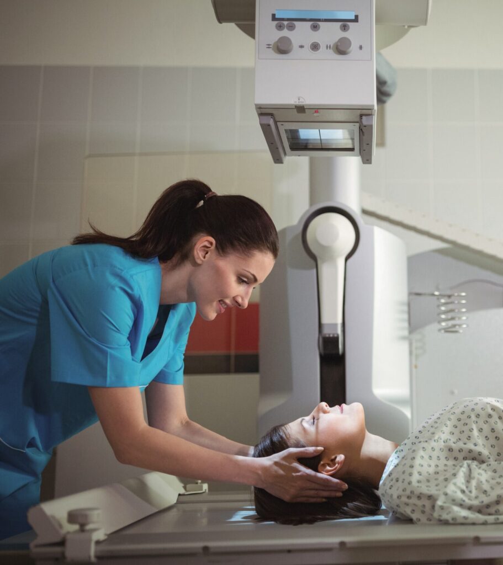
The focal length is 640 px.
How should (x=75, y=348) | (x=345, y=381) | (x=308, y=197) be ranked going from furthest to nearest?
(x=308, y=197) > (x=345, y=381) > (x=75, y=348)

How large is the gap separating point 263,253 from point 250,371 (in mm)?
1272

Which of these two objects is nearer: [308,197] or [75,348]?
[75,348]

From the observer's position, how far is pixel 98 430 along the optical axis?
2281mm

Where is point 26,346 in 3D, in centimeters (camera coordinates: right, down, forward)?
(-45, 13, 128)

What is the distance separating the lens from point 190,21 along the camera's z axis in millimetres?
2846

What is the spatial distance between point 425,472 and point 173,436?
0.48m

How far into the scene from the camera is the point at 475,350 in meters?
2.53

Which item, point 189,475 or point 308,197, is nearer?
point 189,475

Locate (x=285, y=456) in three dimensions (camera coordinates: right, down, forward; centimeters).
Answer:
(7, 34, 125)

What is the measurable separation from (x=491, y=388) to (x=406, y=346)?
2.55 ft

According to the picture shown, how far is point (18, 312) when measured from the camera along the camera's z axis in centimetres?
127

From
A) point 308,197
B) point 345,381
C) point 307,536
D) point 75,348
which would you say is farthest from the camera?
point 308,197

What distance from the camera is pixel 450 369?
99.4 inches

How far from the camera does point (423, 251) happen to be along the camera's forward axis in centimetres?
262

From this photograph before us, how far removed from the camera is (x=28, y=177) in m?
2.75

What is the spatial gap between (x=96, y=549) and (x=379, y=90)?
173 cm

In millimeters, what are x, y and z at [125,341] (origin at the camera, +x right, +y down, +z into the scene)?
(-236, 110, 1193)

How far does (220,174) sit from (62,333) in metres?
1.64

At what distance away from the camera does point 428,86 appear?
9.02 feet

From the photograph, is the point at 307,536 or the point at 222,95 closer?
the point at 307,536

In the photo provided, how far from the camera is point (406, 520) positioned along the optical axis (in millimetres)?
1197

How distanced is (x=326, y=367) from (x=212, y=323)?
869 millimetres
